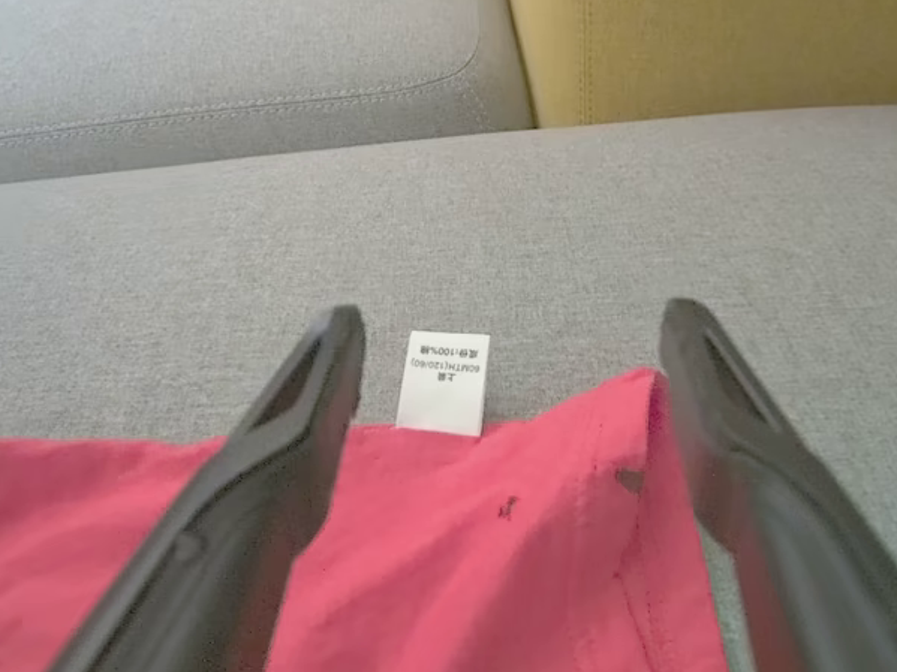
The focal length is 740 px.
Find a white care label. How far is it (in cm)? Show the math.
Location: (445, 370)
Endpoints: (438, 430), (449, 333)
Apparent size = √((449 − 438)² + (430 − 333)²) = 98 px
Real size ≈ 3.0 cm
Distance = focal length × real size / apparent size = 740 × 3.0 / 98 = 22.7 cm
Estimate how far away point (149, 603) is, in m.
0.063
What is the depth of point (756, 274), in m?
0.282
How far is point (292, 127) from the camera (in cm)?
53.4
